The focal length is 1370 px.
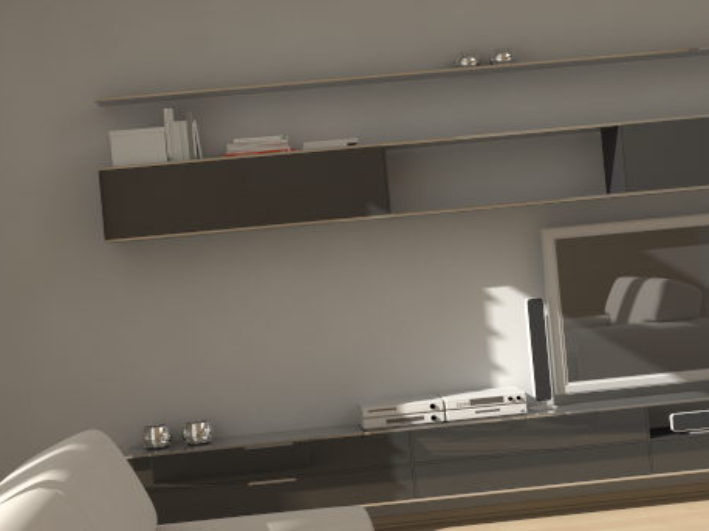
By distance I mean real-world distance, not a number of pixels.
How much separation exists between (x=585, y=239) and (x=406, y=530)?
1.49 metres

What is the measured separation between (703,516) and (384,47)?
2.41 m

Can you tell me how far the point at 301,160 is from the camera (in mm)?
5737

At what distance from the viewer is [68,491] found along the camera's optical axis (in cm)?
262

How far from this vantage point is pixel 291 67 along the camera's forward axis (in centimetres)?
603

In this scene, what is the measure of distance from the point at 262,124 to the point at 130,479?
2.97 m

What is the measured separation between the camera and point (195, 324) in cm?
600

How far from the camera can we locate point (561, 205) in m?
6.12

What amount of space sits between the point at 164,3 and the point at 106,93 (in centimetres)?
47

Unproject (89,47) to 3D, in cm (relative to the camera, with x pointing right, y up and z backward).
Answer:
(-116, 95, -596)

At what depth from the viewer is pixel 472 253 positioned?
6.10 m

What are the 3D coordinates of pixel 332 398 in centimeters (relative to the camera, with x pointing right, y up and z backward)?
(-10, -59, -605)

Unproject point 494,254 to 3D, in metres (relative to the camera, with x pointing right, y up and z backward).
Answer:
(0.62, 0.05, -6.11)

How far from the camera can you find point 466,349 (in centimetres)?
610

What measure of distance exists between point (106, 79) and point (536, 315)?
2.14 meters

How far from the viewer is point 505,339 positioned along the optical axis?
6111 millimetres

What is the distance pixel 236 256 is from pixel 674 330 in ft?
6.42

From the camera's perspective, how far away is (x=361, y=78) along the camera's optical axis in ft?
19.2
